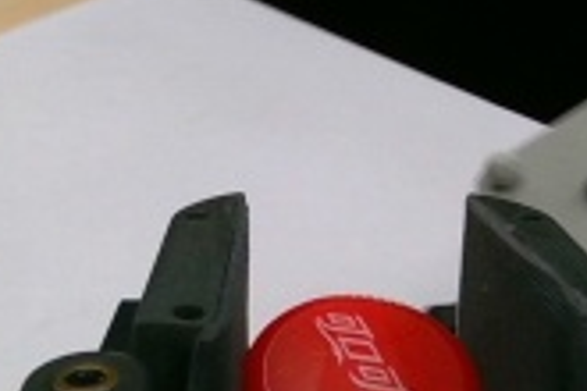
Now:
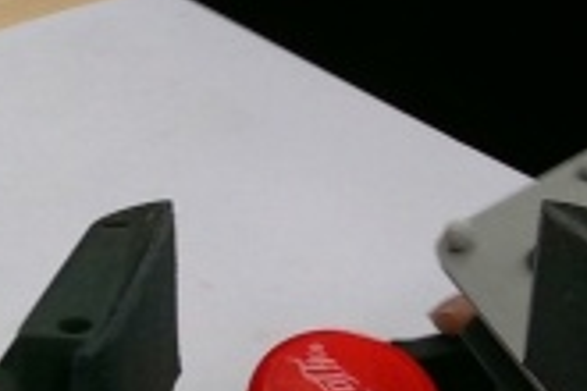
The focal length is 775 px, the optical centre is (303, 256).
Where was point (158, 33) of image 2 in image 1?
[177, 17]
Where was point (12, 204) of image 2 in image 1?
[40, 200]
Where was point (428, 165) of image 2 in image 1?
[466, 132]
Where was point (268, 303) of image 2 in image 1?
[307, 285]
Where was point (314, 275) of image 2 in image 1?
[353, 253]
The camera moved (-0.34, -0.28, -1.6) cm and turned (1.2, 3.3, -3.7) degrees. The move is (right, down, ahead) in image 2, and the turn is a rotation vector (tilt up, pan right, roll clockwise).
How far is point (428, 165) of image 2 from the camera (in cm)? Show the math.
In image 1: (466, 132)
Lens distortion: small
Without the rotation = (466, 132) rotated by (-1.2, -3.3, 3.7) degrees = (427, 159)
Shift in y = 159 - 165 = -6 px, too small to triangulate
Estimated depth ≈ 53.2 cm
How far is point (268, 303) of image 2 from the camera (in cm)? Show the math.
In image 1: (307, 285)
Lens distortion: small
Without the rotation = (307, 285) rotated by (-1.2, -3.3, 3.7) degrees = (260, 300)
Shift in x = 260 - 268 = -8 px, too small to triangulate
Estimated depth ≈ 40.6 cm
